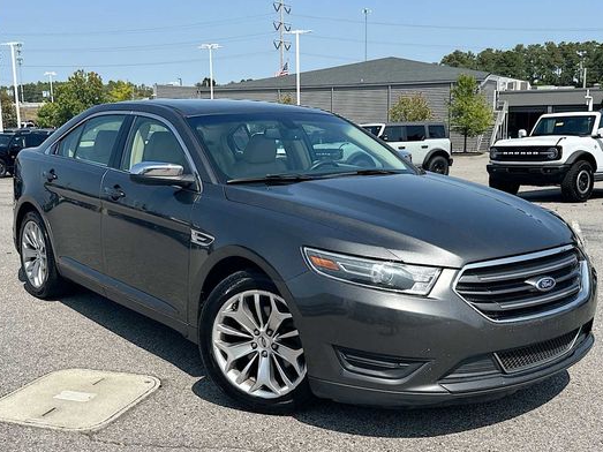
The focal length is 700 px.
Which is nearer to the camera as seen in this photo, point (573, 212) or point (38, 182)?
point (38, 182)

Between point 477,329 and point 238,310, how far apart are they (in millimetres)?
1294

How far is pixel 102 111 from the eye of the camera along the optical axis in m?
5.61

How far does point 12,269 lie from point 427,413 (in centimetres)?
544

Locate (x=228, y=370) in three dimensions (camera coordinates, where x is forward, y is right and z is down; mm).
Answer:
(3863, -400, 798)

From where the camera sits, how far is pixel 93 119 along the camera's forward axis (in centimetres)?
566

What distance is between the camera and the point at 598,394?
4088 mm

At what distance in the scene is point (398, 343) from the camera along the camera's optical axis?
3.23 metres

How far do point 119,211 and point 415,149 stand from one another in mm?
18968

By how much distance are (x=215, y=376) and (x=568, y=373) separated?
2234mm

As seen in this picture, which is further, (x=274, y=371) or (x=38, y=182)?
(x=38, y=182)

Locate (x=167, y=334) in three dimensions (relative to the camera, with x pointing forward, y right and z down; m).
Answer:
(5.22, -1.00, 0.81)

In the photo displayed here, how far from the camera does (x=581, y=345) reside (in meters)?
3.79

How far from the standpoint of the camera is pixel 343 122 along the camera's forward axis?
550cm

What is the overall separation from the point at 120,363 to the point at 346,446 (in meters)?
1.87

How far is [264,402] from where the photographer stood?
12.2 feet

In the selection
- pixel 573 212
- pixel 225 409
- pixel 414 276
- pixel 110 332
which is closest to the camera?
pixel 414 276

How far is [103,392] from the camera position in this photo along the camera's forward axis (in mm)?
4126

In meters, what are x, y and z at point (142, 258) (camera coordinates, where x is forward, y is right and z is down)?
(4.59, -1.04, 0.21)

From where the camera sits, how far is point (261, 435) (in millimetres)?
3544

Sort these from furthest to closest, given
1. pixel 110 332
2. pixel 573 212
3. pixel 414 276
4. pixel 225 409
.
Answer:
pixel 573 212, pixel 110 332, pixel 225 409, pixel 414 276

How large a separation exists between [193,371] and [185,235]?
3.02ft
